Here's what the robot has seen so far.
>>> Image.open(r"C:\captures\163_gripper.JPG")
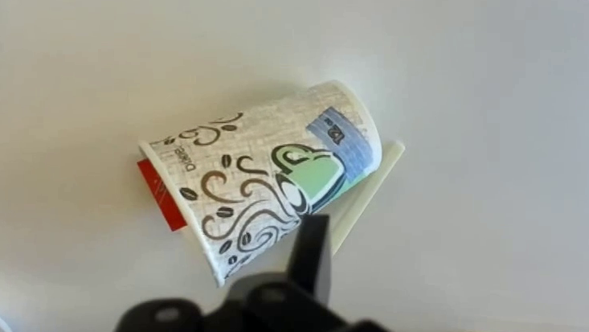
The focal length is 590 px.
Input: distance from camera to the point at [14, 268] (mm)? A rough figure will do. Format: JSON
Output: {"value_mm": 355}
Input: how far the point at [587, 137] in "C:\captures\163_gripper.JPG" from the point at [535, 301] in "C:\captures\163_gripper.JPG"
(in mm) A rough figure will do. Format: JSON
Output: {"value_mm": 153}
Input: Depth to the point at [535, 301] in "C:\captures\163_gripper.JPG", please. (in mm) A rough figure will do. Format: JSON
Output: {"value_mm": 499}
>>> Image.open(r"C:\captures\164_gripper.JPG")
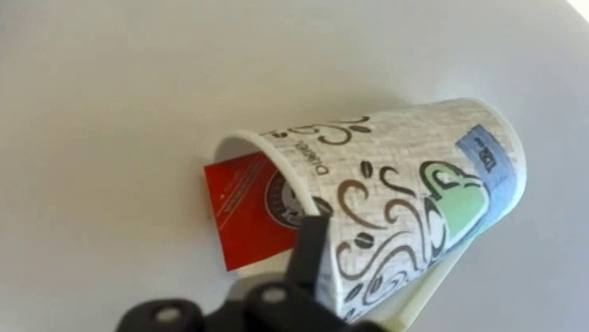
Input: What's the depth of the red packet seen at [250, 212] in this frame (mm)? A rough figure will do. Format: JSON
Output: {"value_mm": 254}
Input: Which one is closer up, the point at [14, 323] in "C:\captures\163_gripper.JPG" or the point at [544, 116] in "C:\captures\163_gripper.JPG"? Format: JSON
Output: {"value": "point at [14, 323] in \"C:\\captures\\163_gripper.JPG\""}
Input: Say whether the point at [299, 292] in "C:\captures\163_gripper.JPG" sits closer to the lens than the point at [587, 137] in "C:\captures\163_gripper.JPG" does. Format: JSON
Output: {"value": true}
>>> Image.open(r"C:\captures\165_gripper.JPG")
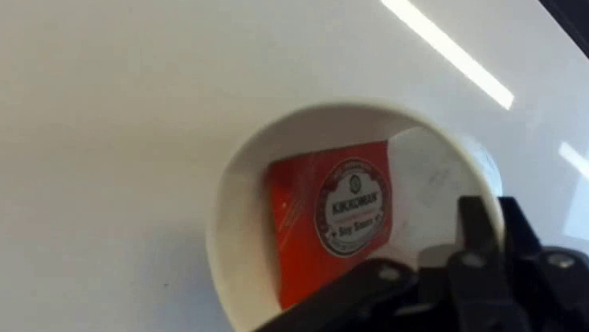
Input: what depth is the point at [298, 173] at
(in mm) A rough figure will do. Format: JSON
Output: {"value_mm": 183}
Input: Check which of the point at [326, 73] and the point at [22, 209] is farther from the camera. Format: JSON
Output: {"value": "point at [326, 73]"}
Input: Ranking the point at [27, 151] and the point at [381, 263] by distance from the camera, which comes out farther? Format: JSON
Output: {"value": "point at [27, 151]"}
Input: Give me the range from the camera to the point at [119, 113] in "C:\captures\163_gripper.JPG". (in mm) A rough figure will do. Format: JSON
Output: {"value_mm": 343}
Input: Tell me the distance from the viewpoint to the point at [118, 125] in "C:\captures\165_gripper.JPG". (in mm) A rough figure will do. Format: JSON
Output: {"value_mm": 205}
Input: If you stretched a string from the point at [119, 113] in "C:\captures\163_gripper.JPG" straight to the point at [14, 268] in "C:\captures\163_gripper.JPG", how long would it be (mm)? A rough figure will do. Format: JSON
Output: {"value_mm": 105}
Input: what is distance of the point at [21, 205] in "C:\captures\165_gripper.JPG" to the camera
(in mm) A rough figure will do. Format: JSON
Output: {"value_mm": 191}
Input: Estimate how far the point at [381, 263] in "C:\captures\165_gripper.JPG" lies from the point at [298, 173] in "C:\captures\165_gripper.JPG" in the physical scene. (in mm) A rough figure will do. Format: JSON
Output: {"value_mm": 67}
